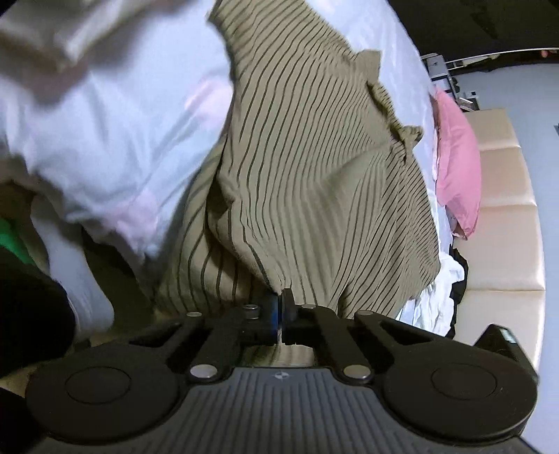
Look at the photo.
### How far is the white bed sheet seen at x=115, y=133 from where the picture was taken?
15.6 cm

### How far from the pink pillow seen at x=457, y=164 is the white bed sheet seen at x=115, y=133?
116.9 cm

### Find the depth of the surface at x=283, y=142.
27.5 cm

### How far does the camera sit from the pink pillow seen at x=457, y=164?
90.1 cm

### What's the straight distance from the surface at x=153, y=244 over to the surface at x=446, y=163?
110.7 cm

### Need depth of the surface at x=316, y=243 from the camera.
31.0 cm

